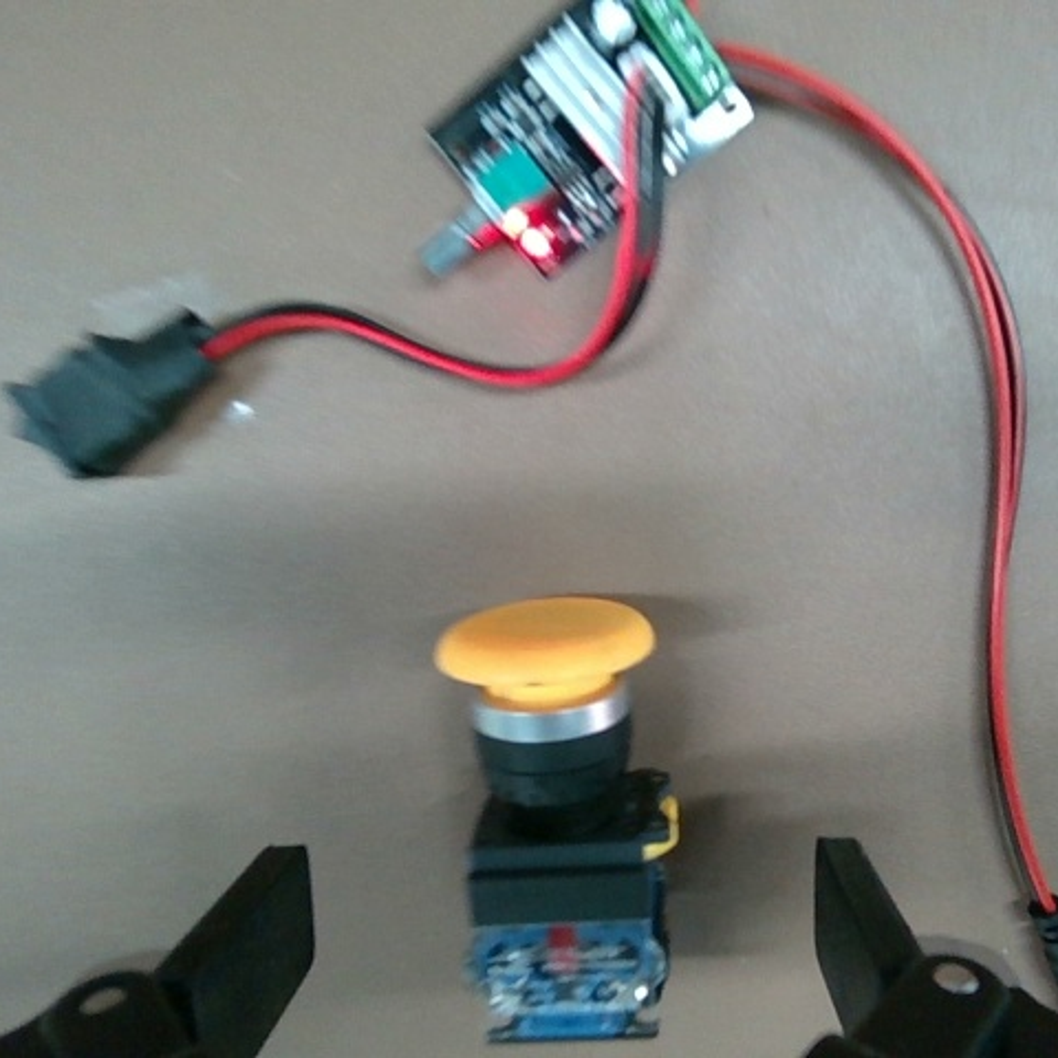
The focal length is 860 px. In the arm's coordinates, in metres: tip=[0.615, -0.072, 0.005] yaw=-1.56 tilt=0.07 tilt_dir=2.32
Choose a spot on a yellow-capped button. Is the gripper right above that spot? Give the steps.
Yellow-capped button: at (549, 827)
Spot straight below the gripper: (568, 861)
Gap right in the image ~ -0.002 m
Gap up in the image ~ 0.011 m
Image right, in the arm's axes = (cos(yaw), sin(yaw)) = (cos(-1.56), sin(-1.56)) = (0.011, -1.000)
Image up, in the arm's axes = (-sin(yaw), cos(yaw)) = (1.000, 0.011)
Move = gap right * image right + gap up * image up = -0.002 * (0.011, -1.000) + 0.011 * (1.000, 0.011) = (0.011, 0.002) m
Target = tip + move = (0.615, -0.072) + (0.011, 0.002) = (0.626, -0.070) m
Distance to move = sqrt(0.011**2 + 0.002**2) = 0.011 m
Lined up (within 0.02 m)? 0.011 < 0.02, so yes
